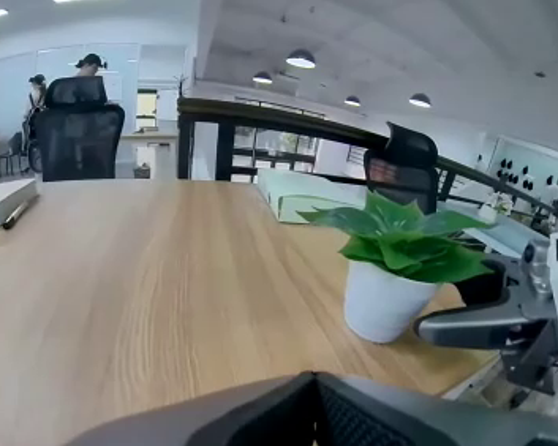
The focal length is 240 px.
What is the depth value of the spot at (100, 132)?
45.5 inches
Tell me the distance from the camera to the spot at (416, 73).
195.2 inches
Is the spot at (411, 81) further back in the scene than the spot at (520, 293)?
yes
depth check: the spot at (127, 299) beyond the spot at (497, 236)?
no
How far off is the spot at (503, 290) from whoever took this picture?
6.1 inches
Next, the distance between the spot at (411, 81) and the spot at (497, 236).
247.9 inches
